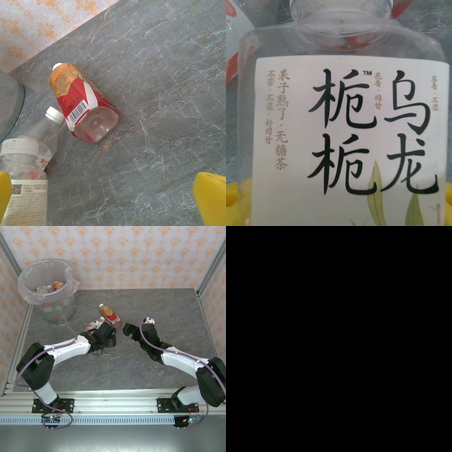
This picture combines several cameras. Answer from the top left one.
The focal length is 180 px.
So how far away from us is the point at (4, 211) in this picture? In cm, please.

I'd estimate 8.6 centimeters.

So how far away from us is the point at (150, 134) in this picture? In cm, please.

I'd estimate 24.2 centimeters.

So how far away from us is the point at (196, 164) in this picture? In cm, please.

I'd estimate 20.1 centimeters.

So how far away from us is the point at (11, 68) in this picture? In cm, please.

I'd estimate 61.3 centimeters.

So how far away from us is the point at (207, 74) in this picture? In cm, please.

I'd estimate 23.6 centimeters.

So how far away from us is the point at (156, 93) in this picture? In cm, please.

I'd estimate 26.3 centimeters.

